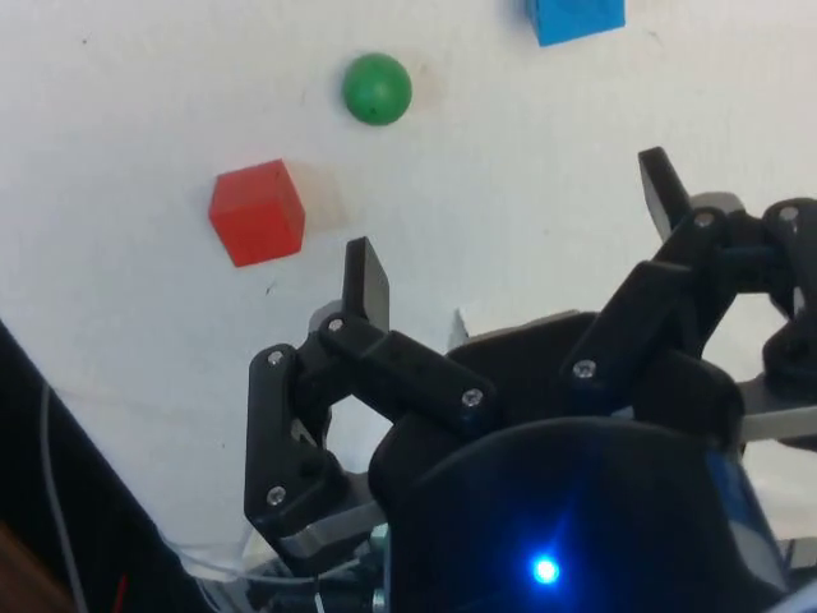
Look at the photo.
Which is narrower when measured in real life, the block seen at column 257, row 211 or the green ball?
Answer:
The green ball
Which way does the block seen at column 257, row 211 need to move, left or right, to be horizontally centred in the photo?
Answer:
Right
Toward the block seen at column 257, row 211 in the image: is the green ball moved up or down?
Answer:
Down
